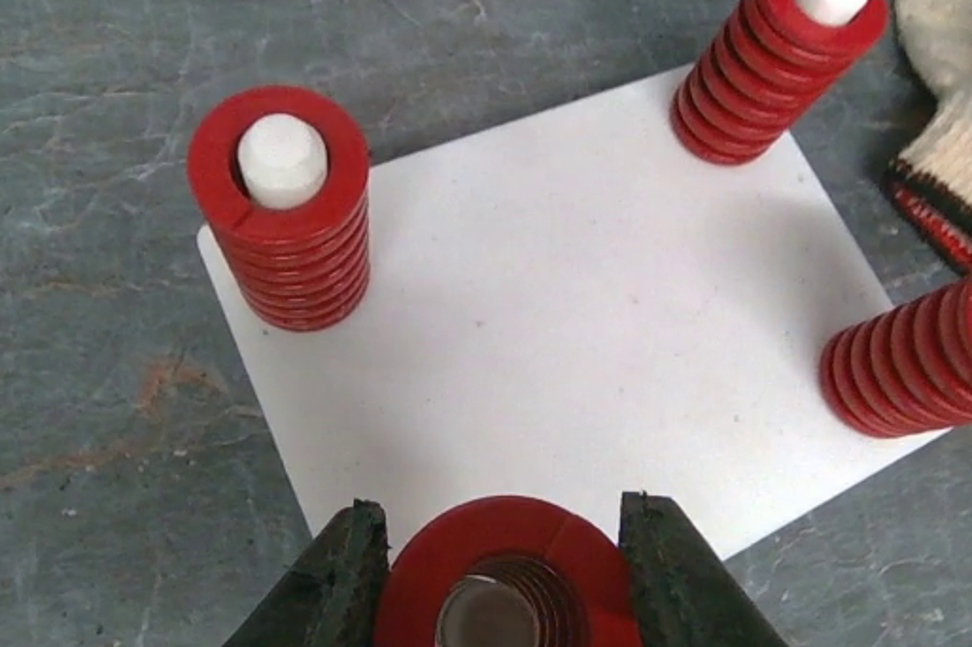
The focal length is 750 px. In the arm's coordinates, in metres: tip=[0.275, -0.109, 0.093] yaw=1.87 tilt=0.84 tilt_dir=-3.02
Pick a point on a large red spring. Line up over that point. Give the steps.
Large red spring: pixel (929, 366)
Where the gripper would land: (543, 589)
Error right in the image ≈ 0.083 m
Error up in the image ≈ 0.043 m
Image right, in the arm's axes = (cos(yaw), sin(yaw)) = (cos(1.87), sin(1.87)) = (-0.295, 0.956)
Image up, in the arm's axes = (-sin(yaw), cos(yaw)) = (-0.956, -0.295)
Move = error right × image right + error up × image up = 0.083 × (-0.295, 0.956) + 0.043 × (-0.956, -0.295) = (-0.066, 0.067) m
New position = tip + move = (0.275, -0.109) + (-0.066, 0.067) = (0.209, -0.042) m
Length of the move = √((-0.066)² + 0.067²) = 0.094 m
Lined up already (within 0.02 m)? 0.094 ≥ 0.02, so no
